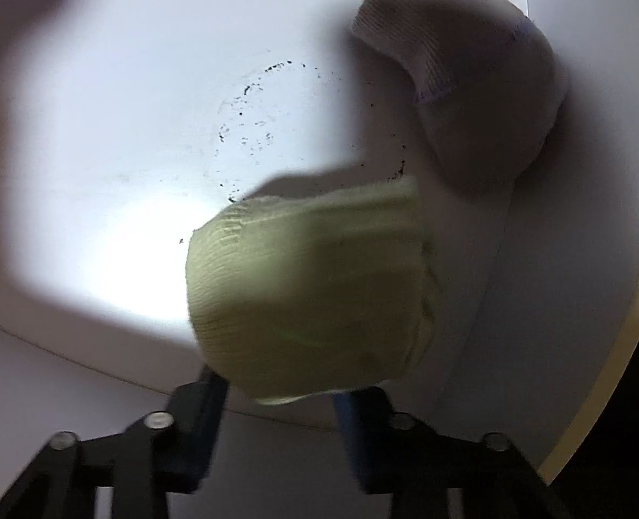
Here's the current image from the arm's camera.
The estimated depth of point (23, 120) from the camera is 11.1 cm.
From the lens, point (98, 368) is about 15.5 cm away.
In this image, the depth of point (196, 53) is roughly 11.6 cm.
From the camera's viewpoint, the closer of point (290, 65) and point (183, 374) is point (290, 65).
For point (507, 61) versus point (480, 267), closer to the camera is point (507, 61).
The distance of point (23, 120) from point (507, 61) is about 22.4 cm.
